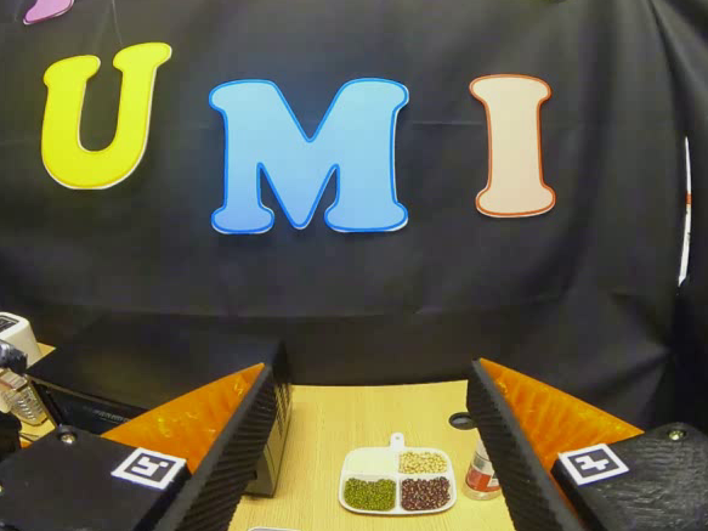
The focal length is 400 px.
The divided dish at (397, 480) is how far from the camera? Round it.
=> About 46 cm.
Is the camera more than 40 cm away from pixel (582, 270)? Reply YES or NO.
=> YES.
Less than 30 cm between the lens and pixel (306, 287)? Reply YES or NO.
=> NO.
